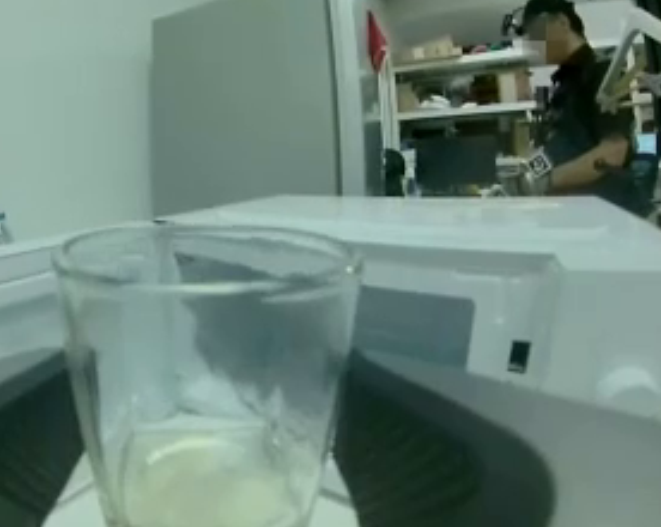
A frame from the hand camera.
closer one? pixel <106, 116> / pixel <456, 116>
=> pixel <106, 116>
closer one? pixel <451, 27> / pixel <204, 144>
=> pixel <204, 144>
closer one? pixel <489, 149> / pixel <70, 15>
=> pixel <70, 15>
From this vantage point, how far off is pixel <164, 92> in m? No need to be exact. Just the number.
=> 0.78
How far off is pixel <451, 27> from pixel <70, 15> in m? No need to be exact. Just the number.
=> 3.56
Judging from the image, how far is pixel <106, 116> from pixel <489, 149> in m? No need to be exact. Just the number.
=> 2.74
